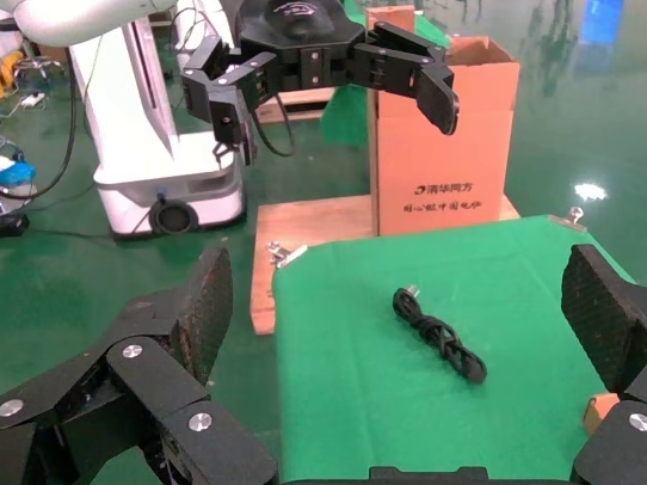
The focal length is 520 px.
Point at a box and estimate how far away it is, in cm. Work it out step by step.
Location: (436, 171)
Endpoints: (370, 136), (510, 136)
Apparent size = 510 - 370 = 140 px
Real size ≈ 44.0 cm
Depth = focal length * real size / apparent size = 520 * 44.0 / 140 = 163.4 cm
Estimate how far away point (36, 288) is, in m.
2.20
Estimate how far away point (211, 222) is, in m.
2.45
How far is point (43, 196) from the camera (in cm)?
285.0
